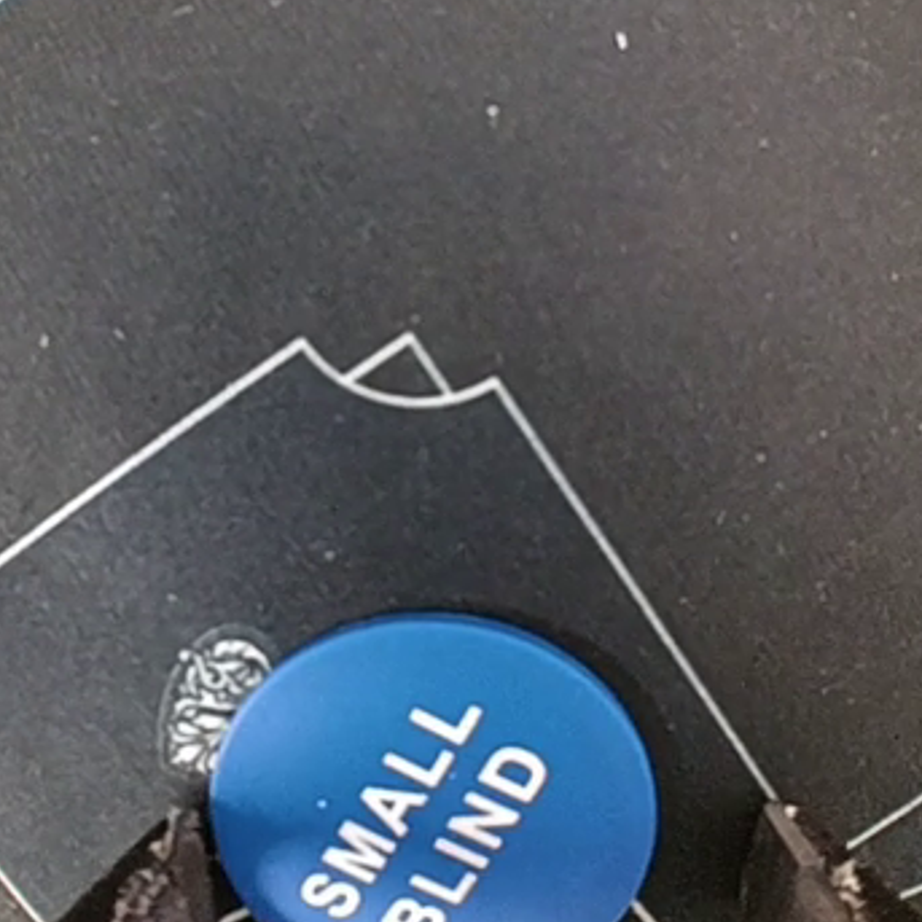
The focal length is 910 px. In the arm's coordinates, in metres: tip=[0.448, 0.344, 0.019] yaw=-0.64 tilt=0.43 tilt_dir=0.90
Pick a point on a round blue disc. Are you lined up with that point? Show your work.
Round blue disc: pixel (436, 810)
Going straight down, the gripper lands at: (485, 868)
Offset right in the image ~ -0.005 m
Offset up in the image ~ 0.010 m
Image right, in the arm's axes = (cos(yaw), sin(yaw)) = (cos(-0.64), sin(-0.64)) = (0.802, -0.597)
Image up, in the arm's axes = (-sin(yaw), cos(yaw)) = (0.597, 0.802)
Move = offset right * image right + offset up * image up = -0.005 * (0.802, -0.597) + 0.010 * (0.597, 0.802) = (0.002, 0.011) m
Target = tip + move = (0.448, 0.344) + (0.002, 0.011) = (0.450, 0.355) m
Length of the move = sqrt(0.002**2 + 0.011**2) = 0.011 m
Lined up (within 0.02 m)? 0.011 < 0.02, so yes
